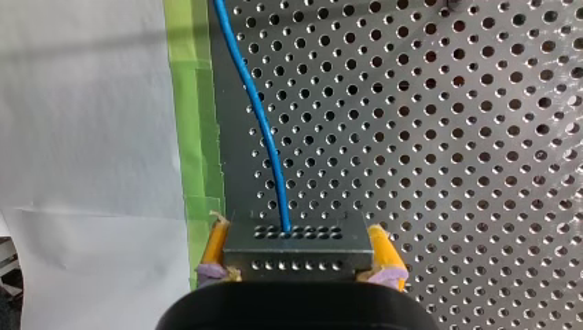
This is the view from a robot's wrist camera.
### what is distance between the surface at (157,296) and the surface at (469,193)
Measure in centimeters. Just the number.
33.6

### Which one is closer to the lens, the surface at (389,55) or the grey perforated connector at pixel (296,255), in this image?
grey perforated connector at pixel (296,255)

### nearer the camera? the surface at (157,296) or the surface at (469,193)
surface at (469,193)

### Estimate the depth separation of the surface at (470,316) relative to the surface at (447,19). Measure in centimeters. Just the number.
6.4

